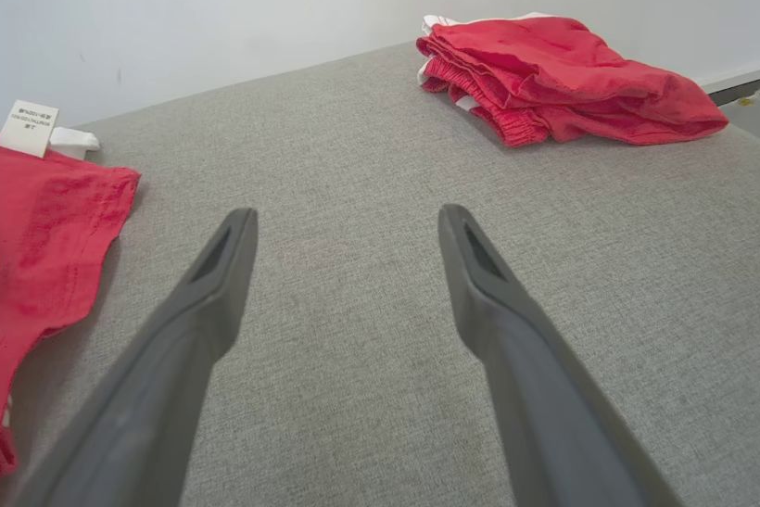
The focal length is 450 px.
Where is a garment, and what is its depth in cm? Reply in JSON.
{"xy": [530, 72], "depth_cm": 27.0}
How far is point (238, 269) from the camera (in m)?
0.095
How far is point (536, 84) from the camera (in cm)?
27.1
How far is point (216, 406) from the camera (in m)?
0.189
